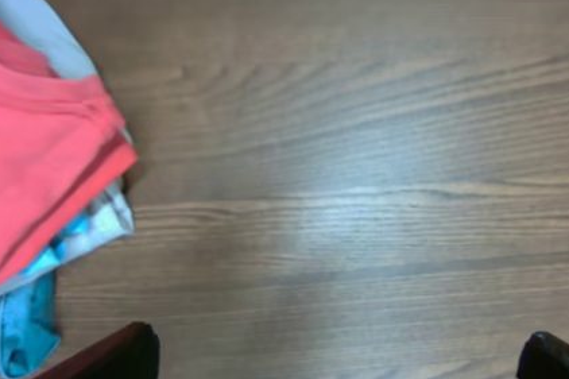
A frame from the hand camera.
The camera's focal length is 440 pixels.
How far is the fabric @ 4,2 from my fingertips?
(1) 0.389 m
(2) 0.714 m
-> (1)
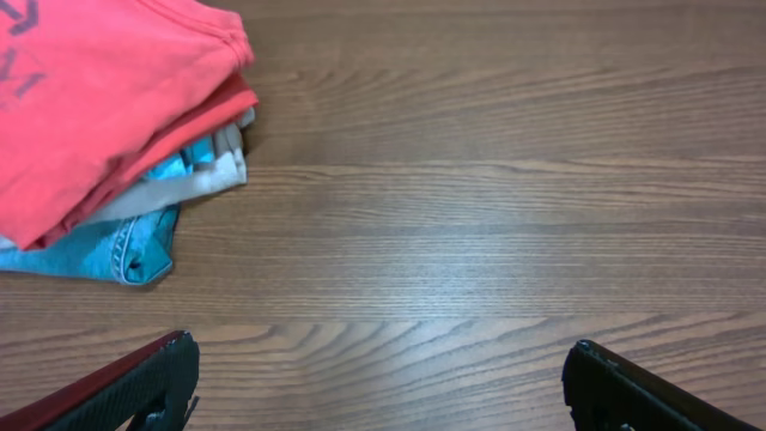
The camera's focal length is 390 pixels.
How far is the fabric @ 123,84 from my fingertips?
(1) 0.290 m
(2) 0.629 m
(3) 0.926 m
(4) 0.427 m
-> (1)
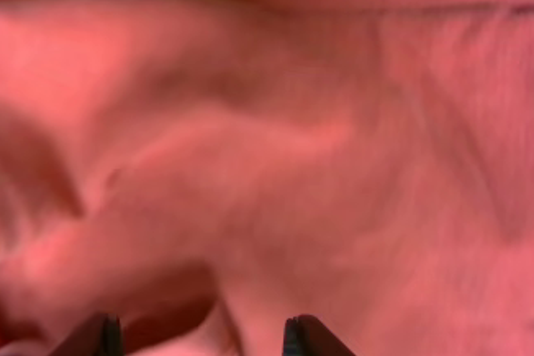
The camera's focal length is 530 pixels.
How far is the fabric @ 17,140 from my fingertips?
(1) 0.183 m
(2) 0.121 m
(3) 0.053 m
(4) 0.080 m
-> (4)
